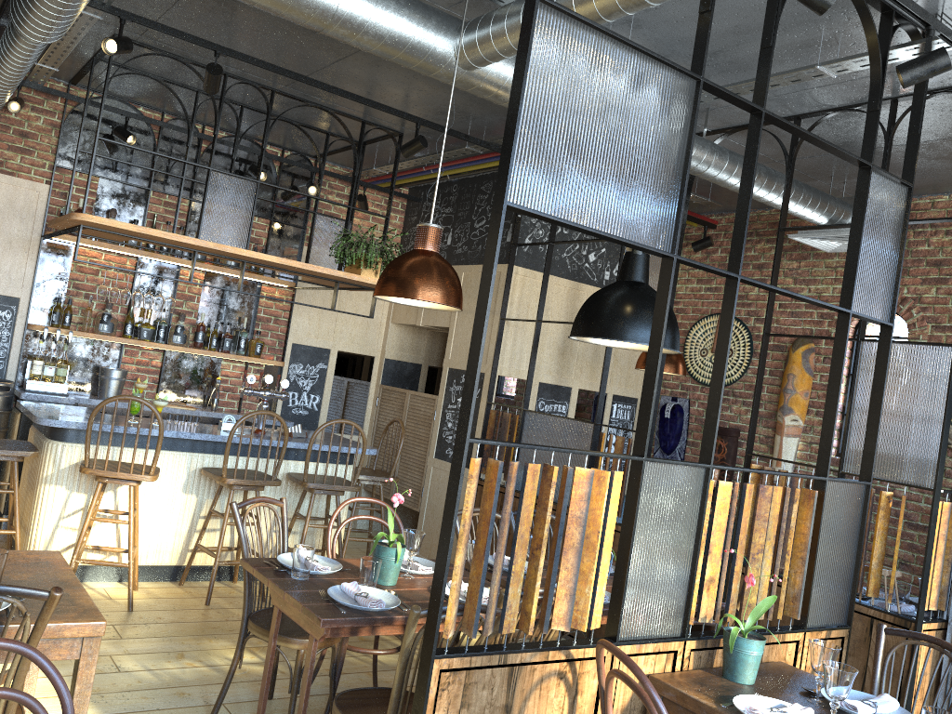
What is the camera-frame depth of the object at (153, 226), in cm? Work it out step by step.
Opposite edges: (154, 213), (152, 251)
Real span across the view ~ 30.5 cm
Span in the image = sqrt((154 - 152)**2 + (251 - 213)**2) = 38 px
Focal length ~ 820 px
Distance = focal length * real span / span in the image = 820 * 30.5 / 38 = 658.2 cm
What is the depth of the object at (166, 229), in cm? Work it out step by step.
Opposite edges: (166, 221), (164, 254)
Real span across the view ~ 27.2 cm
Span in the image = sqrt((166 - 164)**2 + (254 - 221)**2) = 33 px
Distance = focal length * real span / span in the image = 820 * 27.2 / 33 = 675.9 cm
